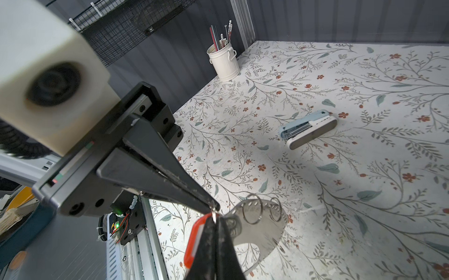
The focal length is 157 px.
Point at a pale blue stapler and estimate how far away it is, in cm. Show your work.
Pixel: (308, 128)
Opposite edges: (302, 117), (314, 138)
Apparent span = sqrt((314 - 302)**2 + (138 - 117)**2) = 24 px
Real span ~ 4.9 cm
Depth = focal length * real span / apparent span = 157 * 4.9 / 24 = 32.1 cm
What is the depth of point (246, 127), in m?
0.440
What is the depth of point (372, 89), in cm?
34.0
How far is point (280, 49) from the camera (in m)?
0.598
